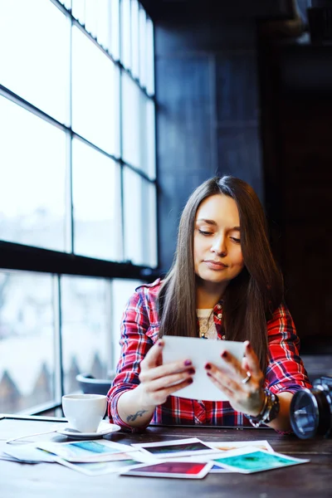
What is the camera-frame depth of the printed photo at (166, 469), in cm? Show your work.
Opposite edges: (129, 468), (209, 471)
True span across the view ≈ 14.8 cm
Span in pixels = √((209 - 129)² + (471 - 468)²) = 80 px
Focal length ≈ 630 px
Depth = focal length · true span / span in pixels = 630 · 14.8 / 80 = 116.5 cm
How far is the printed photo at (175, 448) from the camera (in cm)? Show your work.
Opposite edges: (132, 444), (218, 452)
True span across the view ≈ 18.2 cm
Span in pixels = √((218 - 132)² + (452 - 444)²) = 86 px
Depth = focal length · true span / span in pixels = 630 · 18.2 / 86 = 133.3 cm
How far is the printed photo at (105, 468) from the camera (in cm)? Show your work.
Opposite edges: (57, 462), (142, 462)
True span across the view ≈ 15.9 cm
Span in pixels = 142 - 57 = 85 px
Depth = focal length · true span / span in pixels = 630 · 15.9 / 85 = 117.8 cm
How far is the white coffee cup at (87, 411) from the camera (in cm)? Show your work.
Opposite edges: (62, 407), (106, 407)
True span across the view ≈ 9.9 cm
Span in pixels = 106 - 62 = 44 px
Depth = focal length · true span / span in pixels = 630 · 9.9 / 44 = 141.8 cm
